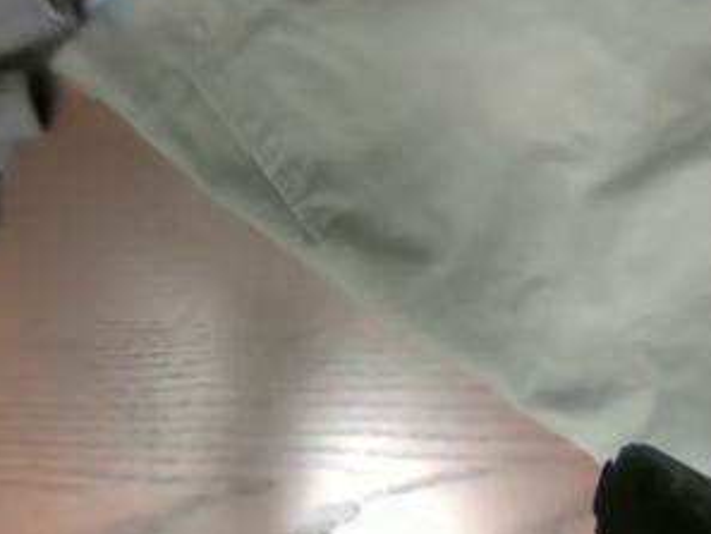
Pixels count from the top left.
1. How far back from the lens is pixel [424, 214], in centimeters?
About 33.1 centimeters.
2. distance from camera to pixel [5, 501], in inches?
About 13.7 inches.
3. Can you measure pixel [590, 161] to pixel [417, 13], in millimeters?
About 94 millimeters.
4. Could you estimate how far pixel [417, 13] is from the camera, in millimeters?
About 307 millimeters.
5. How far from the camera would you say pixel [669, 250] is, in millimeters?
About 344 millimeters.
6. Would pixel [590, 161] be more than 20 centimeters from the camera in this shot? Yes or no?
Yes.
